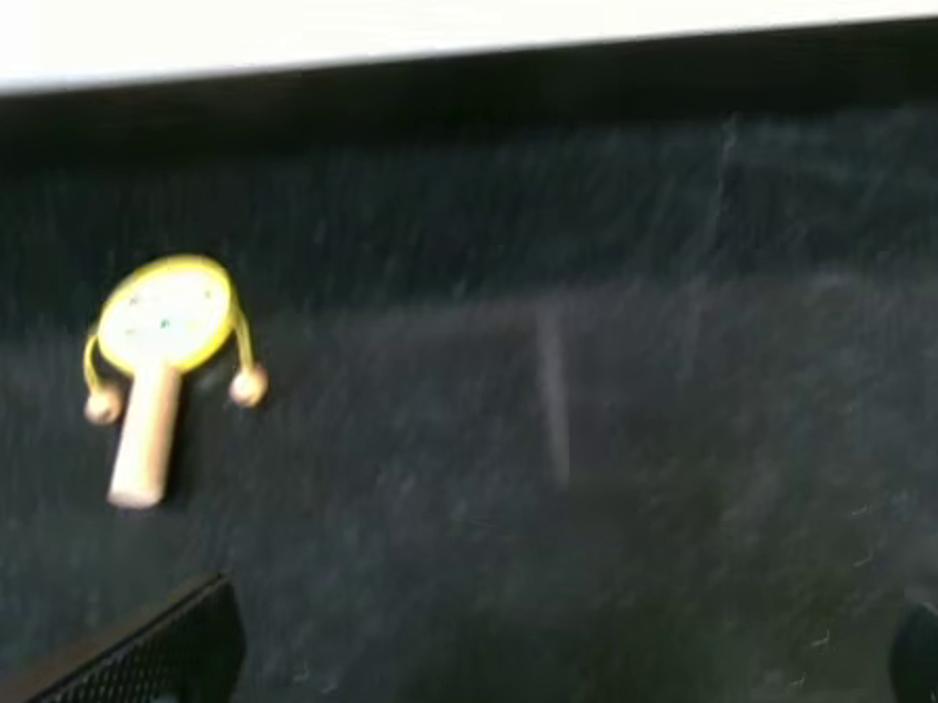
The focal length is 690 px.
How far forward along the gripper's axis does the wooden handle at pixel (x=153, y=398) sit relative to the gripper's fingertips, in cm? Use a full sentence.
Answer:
Measured along the approach axis, the fingertips are short of the wooden handle at pixel (x=153, y=398) by 13.2 centimeters.
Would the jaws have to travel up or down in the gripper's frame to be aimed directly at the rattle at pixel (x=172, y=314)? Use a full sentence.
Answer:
In the gripper's frame, the vertical direction toward the rattle at pixel (x=172, y=314) is down.
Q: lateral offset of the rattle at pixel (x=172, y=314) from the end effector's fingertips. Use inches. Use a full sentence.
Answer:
Relative to the jaws, the side-to-side position of the rattle at pixel (x=172, y=314) is 6.0 inches left.
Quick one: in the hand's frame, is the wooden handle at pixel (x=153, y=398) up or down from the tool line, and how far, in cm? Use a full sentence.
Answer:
The up/down move of the end effector in its own frame that lines it up with the wooden handle at pixel (x=153, y=398) is 4.4 centimeters down.
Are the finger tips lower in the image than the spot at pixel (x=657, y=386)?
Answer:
Yes.
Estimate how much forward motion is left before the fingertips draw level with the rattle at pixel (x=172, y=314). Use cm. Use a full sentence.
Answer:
The forward offset of the rattle at pixel (x=172, y=314) from the gripper's fingertips along the approach axis is 16.3 centimeters.
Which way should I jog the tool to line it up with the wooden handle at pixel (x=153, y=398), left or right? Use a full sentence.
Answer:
The wooden handle at pixel (x=153, y=398) is positioned to the gripper's left.
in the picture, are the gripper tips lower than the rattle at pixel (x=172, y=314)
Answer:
Yes.
